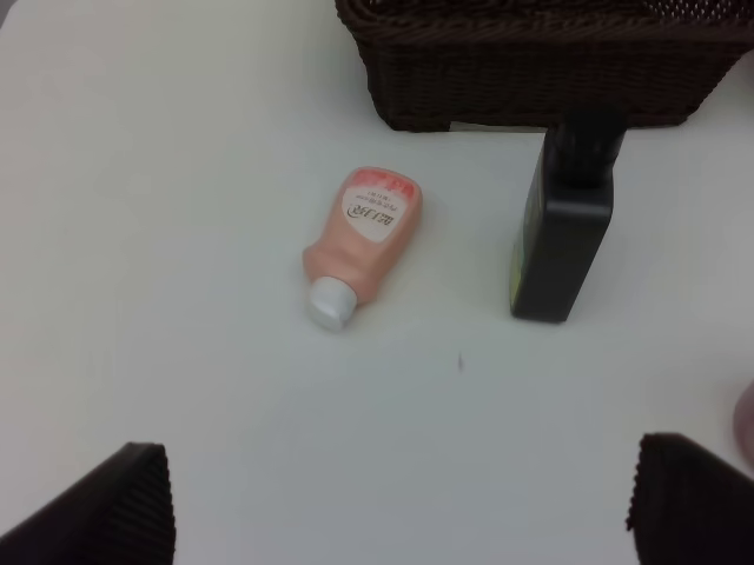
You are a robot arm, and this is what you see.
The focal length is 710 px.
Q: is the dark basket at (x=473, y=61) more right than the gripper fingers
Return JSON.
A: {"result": true}
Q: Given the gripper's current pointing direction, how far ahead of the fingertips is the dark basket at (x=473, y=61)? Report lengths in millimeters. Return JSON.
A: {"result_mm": 385}
